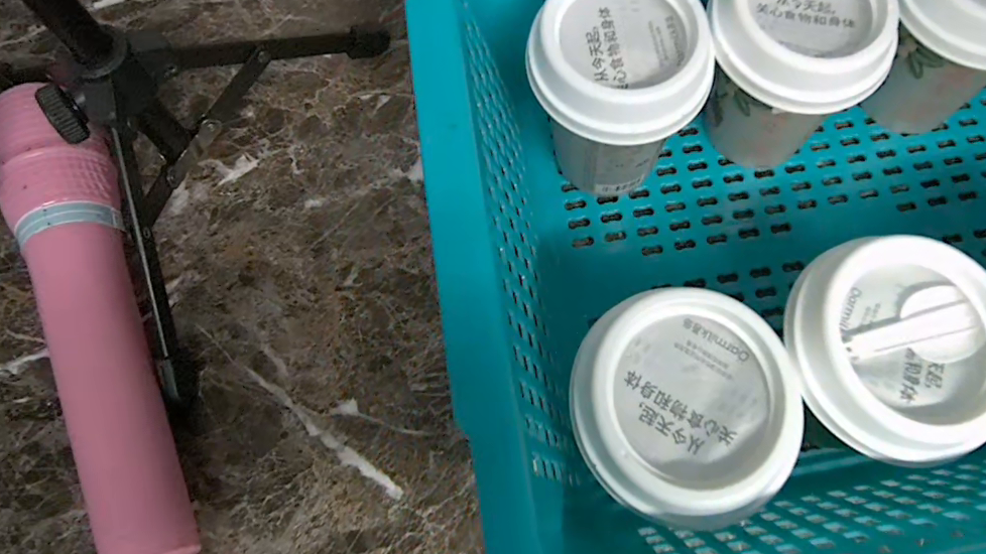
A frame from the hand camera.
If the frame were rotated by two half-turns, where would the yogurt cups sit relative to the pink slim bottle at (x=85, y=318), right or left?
right
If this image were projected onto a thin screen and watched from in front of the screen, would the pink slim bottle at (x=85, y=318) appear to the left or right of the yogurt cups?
left
